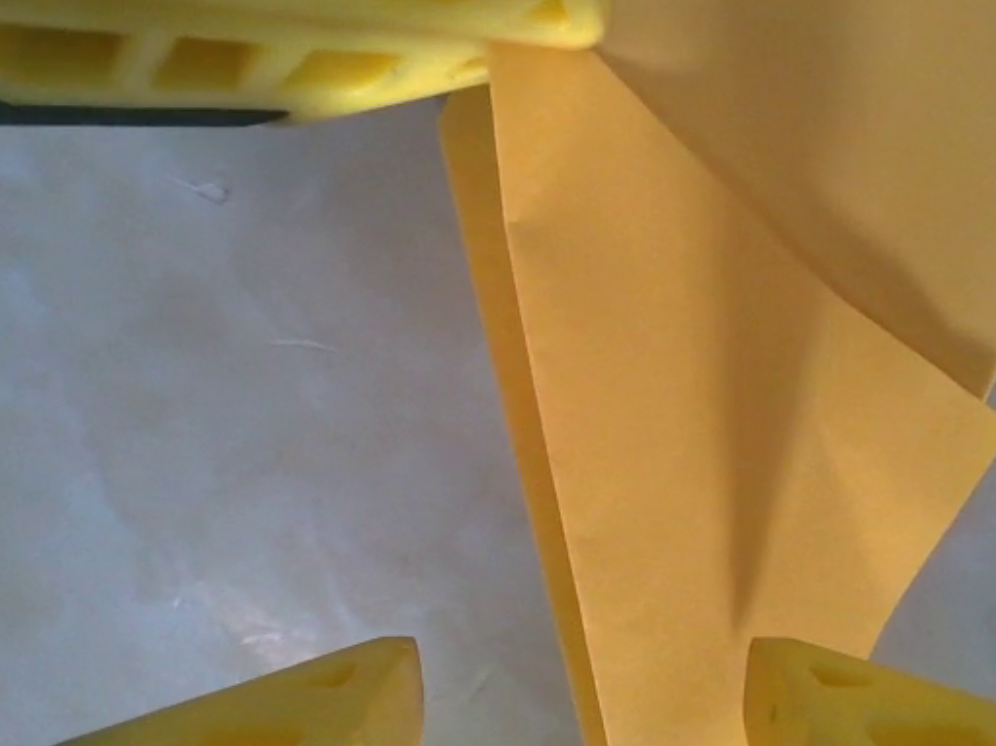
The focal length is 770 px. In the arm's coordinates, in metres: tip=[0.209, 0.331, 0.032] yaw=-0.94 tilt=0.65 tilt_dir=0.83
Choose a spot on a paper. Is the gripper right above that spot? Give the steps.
Paper: pixel (747, 465)
Going straight down, the gripper lands at: (600, 656)
Gap right in the picture ≈ 0.021 m
Gap up in the picture ≈ 0.027 m
Picture right, in the arm's axes = (cos(yaw), sin(yaw)) = (cos(-0.94), sin(-0.94)) = (0.590, -0.808)
Picture up, in the arm's axes = (-sin(yaw), cos(yaw)) = (0.808, 0.590)
Move = gap right × picture right + gap up × picture up = 0.021 × (0.590, -0.808) + 0.027 × (0.808, 0.590) = (0.034, -0.001) m
Goal = tip + move = (0.209, 0.331) + (0.034, -0.001) = (0.243, 0.330) m
Distance to move = √(0.034² + (-0.001)²) = 0.034 m
Lined up (within 0.02 m)? 0.034 ≥ 0.02, so no
